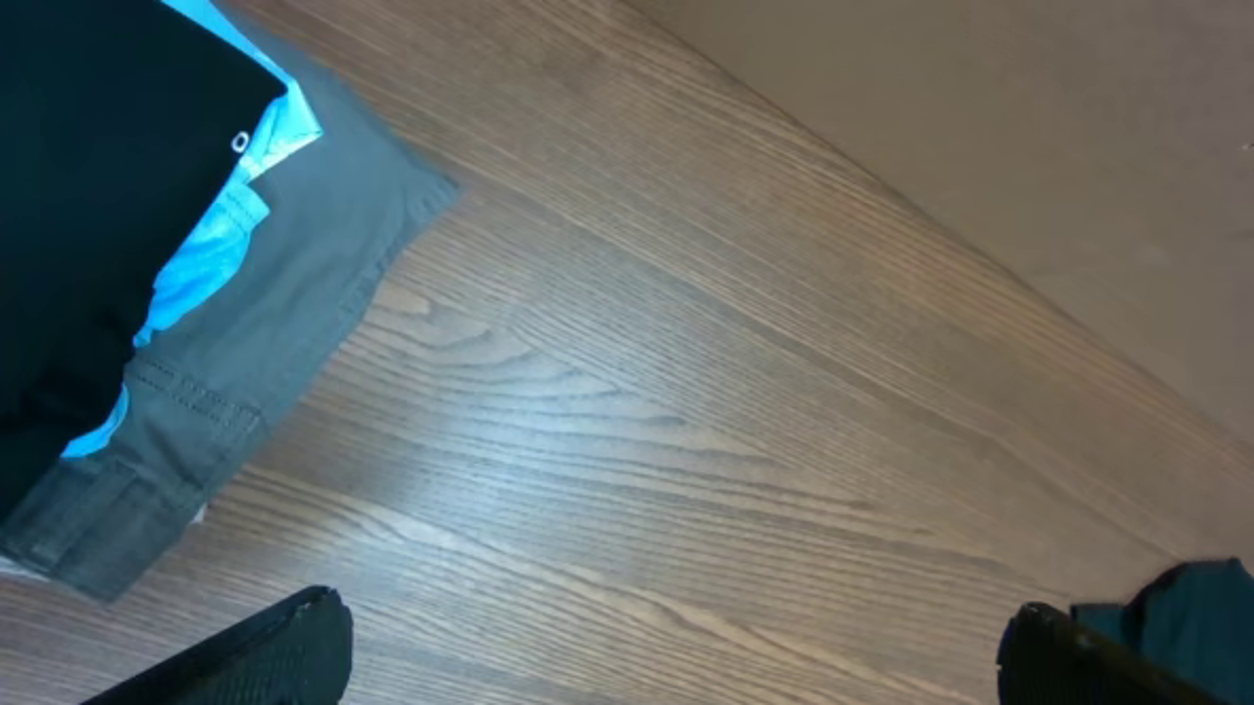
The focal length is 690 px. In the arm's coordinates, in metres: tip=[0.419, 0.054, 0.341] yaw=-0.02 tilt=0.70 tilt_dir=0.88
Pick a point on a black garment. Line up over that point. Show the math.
Black garment: pixel (87, 212)
Going straight down, the gripper lands at: (403, 474)
Offset right in the image ≈ -0.126 m
Offset up in the image ≈ 0.104 m
Image right, in the arm's axes = (cos(yaw), sin(yaw)) = (cos(-0.02), sin(-0.02)) = (1.000, -0.020)
Image up, in the arm's axes = (-sin(yaw), cos(yaw)) = (0.020, 1.000)
Move = offset right × image right + offset up × image up = -0.126 × (1.000, -0.020) + 0.104 × (0.020, 1.000) = (-0.124, 0.107) m
New position = tip + move = (0.419, 0.054) + (-0.124, 0.107) = (0.295, 0.161) m
Distance to move = √((-0.124)² + 0.107²) = 0.164 m
Lined up to begin with (within 0.02 m)? 0.164 ≥ 0.02, so no
